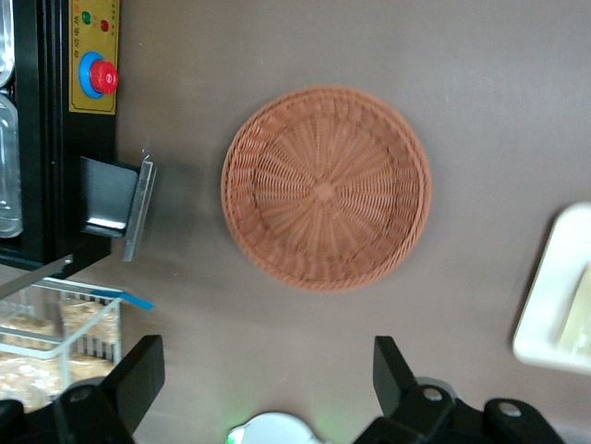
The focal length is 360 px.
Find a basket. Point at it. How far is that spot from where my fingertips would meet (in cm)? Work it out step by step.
Where the fingertips would meet: at (271, 341), depth ≈ 16.3 cm
Basket: at (327, 176), depth ≈ 53.4 cm
Ahead = object depth - fingertip depth = 53.4 - 16.3 = 37.1 cm
Right of the fingertips ≈ 5.6 cm
Down from the fingertips ≈ -12.8 cm
Distance = √(ahead² + right² + down²) = √(37.1² + 5.6² + (-12.8)²) = 39.6 cm
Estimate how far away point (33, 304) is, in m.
0.687
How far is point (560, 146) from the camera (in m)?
0.498
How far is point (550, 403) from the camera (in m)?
0.616
